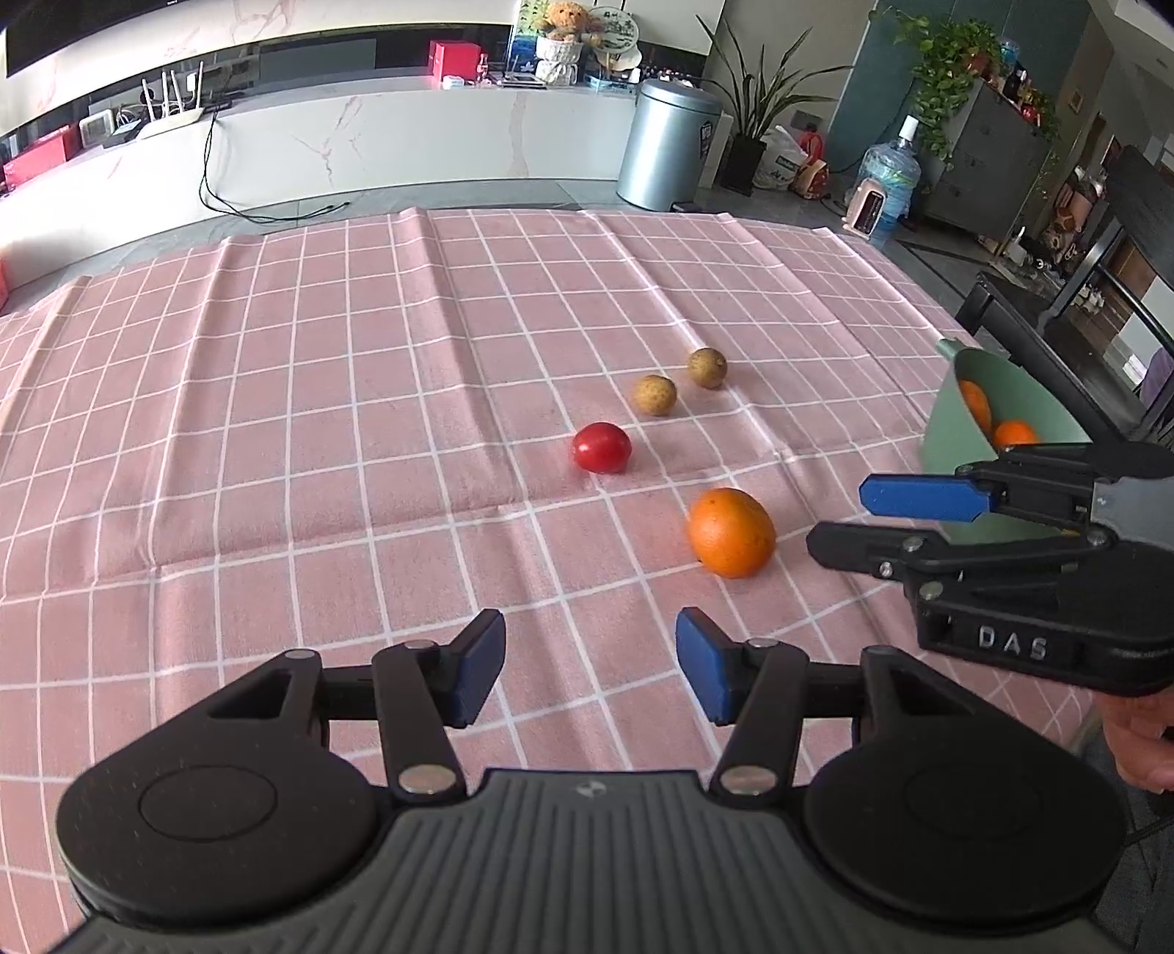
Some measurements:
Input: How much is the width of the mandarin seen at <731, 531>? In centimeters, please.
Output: It measures about 4.4 cm.
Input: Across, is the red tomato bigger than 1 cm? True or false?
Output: true
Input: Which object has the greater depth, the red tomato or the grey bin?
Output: The grey bin, it's more distant.
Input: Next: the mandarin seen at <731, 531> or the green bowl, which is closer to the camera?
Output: Closer: the mandarin
